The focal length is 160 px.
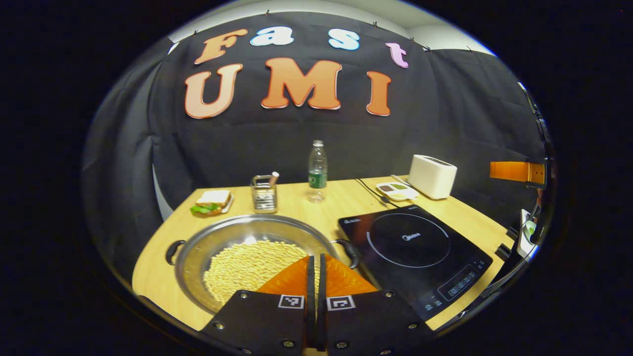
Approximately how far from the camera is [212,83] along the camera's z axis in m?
0.492

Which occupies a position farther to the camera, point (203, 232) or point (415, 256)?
point (203, 232)

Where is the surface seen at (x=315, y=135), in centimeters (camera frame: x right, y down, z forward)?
(-0.3, -25.5, 74.5)

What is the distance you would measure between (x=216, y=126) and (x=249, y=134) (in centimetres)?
18.7

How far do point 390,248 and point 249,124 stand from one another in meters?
0.753

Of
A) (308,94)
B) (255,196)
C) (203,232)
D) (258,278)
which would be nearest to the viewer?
(258,278)

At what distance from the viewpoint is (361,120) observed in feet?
2.464

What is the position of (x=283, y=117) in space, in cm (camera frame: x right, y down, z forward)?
(-15.3, -33.7, 67.2)

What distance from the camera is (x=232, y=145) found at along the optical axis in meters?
0.678

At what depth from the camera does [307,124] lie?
0.714 meters

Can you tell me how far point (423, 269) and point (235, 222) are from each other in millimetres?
399

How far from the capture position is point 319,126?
72.9 centimetres

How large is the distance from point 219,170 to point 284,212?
50.1cm

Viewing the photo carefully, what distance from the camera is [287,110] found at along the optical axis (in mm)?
659

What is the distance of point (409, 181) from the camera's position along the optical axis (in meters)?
0.679

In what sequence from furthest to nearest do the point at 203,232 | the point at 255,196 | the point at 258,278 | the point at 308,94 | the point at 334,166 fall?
the point at 334,166 → the point at 308,94 → the point at 255,196 → the point at 203,232 → the point at 258,278

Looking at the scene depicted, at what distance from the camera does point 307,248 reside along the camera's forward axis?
29.2 cm

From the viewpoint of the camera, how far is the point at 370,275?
0.202 m

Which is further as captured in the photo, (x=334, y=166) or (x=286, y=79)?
(x=334, y=166)

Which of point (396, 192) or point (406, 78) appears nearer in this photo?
point (396, 192)

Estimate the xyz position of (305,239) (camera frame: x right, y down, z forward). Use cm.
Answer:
(-2.0, 13.3, 30.0)

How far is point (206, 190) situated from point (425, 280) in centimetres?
83.5

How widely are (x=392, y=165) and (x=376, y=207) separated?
54.8 cm
